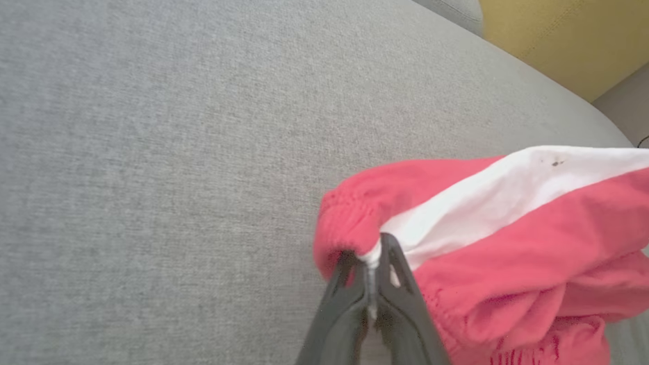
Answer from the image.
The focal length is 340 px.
In this photo, of point 478,139 and point 493,239, the more distant one is point 478,139.
Point 519,196 sits 14.5 centimetres from the camera.
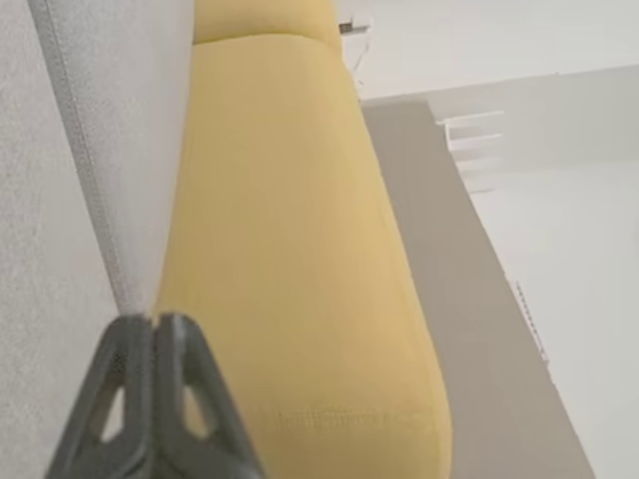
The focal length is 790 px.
In this photo, of point 561,377 and point 505,4, the more distant one is point 505,4.
Point 372,255 sits 110.6 centimetres from the camera.
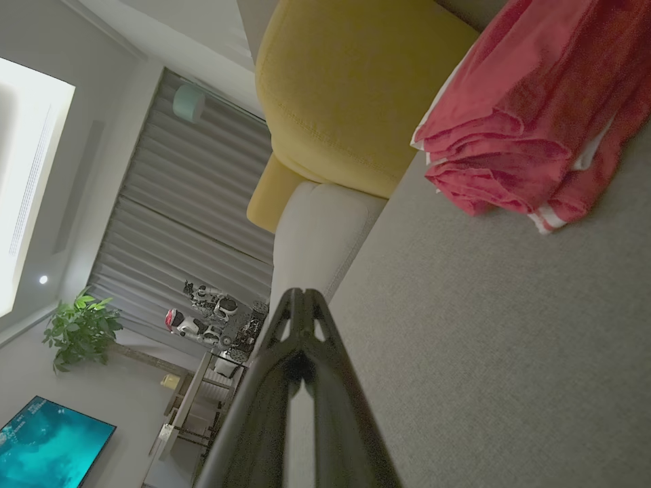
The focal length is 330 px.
In this photo, of point 160,460 and point 243,153, the more distant one is point 243,153.
Point 53,116 sits 254.4 centimetres from the camera.
